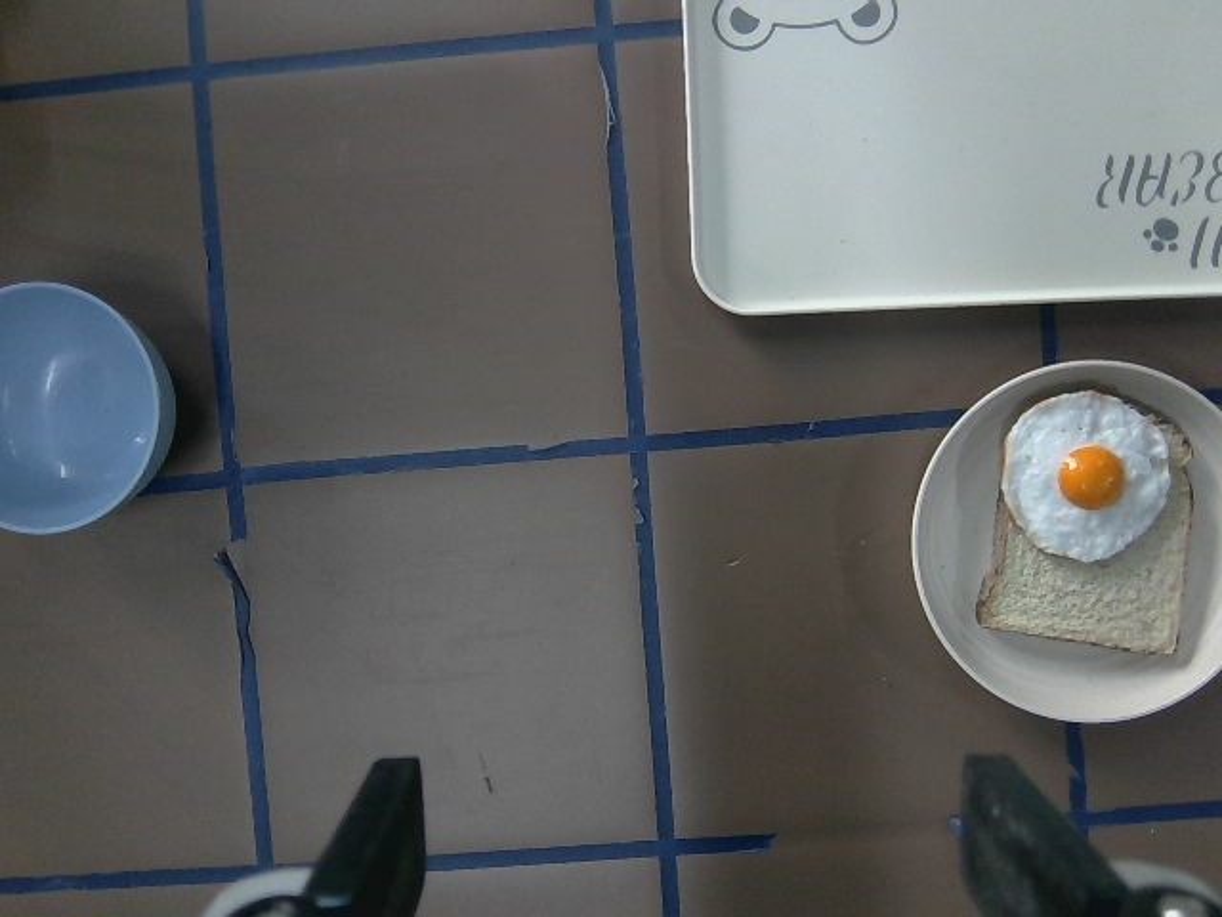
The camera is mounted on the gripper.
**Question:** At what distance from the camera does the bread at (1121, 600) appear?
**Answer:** approximately 49.1 cm

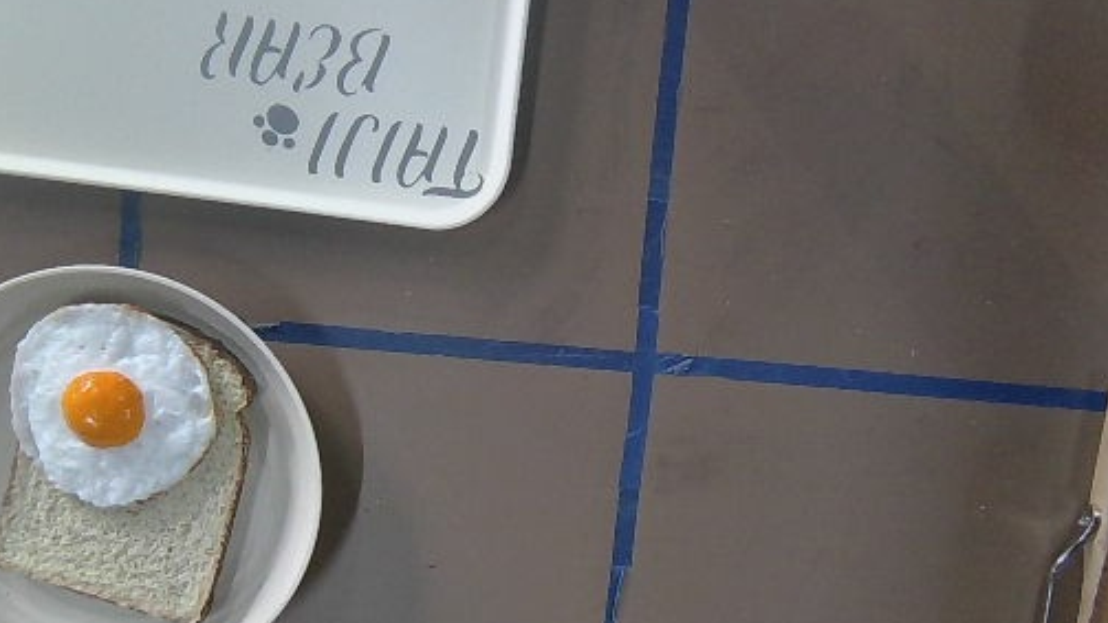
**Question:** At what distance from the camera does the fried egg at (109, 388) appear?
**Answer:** approximately 45.2 cm

